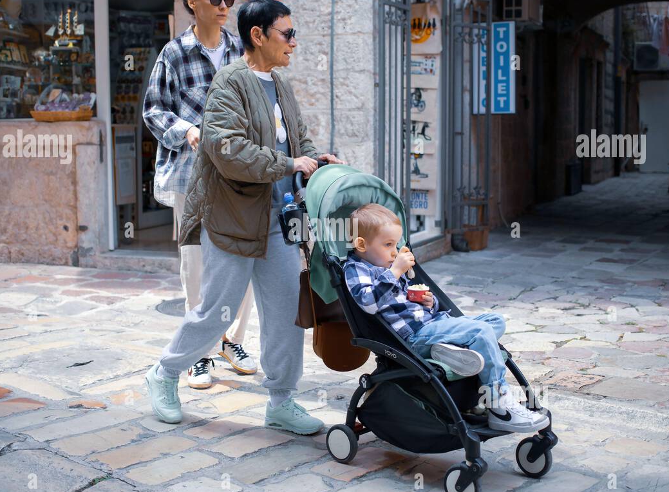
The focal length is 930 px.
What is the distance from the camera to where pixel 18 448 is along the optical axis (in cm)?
363

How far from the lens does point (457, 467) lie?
10.2ft

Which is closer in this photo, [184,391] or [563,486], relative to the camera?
[563,486]

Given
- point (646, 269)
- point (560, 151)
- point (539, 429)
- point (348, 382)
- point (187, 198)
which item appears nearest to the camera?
point (539, 429)

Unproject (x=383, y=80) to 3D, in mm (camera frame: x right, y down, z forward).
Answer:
(396, -1336, 7578)

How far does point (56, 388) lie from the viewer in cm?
451

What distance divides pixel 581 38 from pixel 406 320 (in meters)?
16.2

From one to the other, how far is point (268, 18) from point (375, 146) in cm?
395

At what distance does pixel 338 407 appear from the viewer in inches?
170

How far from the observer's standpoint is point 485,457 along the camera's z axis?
3633mm

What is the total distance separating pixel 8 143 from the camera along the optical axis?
832cm

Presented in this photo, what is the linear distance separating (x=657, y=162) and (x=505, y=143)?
16314mm

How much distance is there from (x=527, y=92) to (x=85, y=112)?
26.1 feet

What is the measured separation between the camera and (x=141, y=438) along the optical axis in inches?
150

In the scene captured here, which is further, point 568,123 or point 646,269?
point 568,123

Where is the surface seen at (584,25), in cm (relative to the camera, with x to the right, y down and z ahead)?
(470, -415, 1767)

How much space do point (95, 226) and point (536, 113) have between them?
30.3 feet

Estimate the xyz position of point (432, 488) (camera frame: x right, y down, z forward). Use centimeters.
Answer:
(35, 86, 329)

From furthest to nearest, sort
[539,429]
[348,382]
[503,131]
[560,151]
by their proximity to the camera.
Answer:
[560,151] > [503,131] > [348,382] > [539,429]

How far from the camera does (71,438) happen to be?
12.4ft

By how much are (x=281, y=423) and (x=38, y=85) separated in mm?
5830

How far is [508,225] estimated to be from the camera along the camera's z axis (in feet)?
38.9

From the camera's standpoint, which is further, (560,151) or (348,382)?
(560,151)
